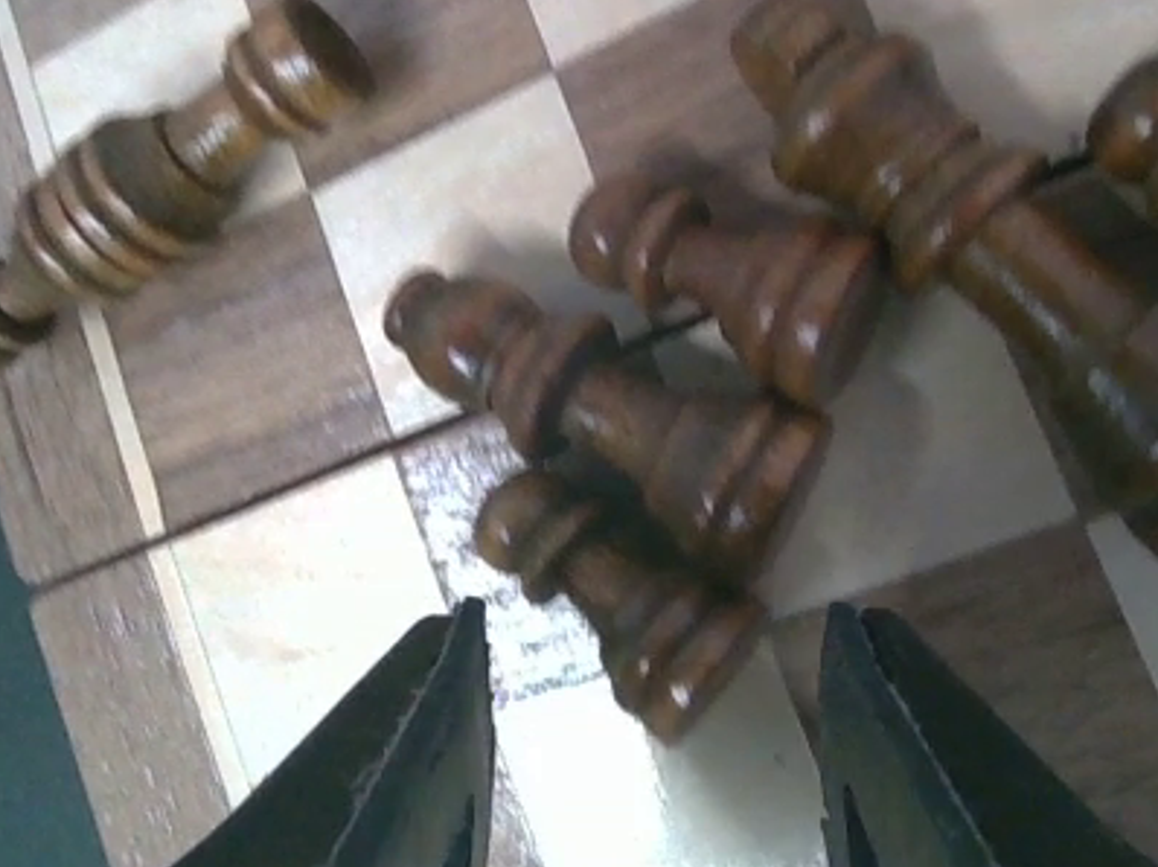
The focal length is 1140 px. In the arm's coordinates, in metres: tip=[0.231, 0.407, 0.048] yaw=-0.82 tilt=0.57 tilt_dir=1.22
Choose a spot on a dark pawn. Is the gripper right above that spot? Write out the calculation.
Dark pawn: at (792, 298)
Going straight down, the gripper lands at: (661, 664)
Gap right in the image ≈ 0.012 m
Gap up in the image ≈ 0.031 m
Image right, in the arm's axes = (cos(yaw), sin(yaw)) = (cos(-0.82), sin(-0.82)) = (0.682, -0.731)
Image up, in the arm's axes = (-sin(yaw), cos(yaw)) = (0.731, 0.682)
Move = gap right * image right + gap up * image up = 0.012 * (0.682, -0.731) + 0.031 * (0.731, 0.682) = (0.031, 0.012) m
Target = tip + move = (0.231, 0.407) + (0.031, 0.012) = (0.262, 0.419) m
Distance to move = sqrt(0.031^2 + 0.012^2) = 0.033 m
Lined up (within 0.02 m)? 0.033 >= 0.02, so no
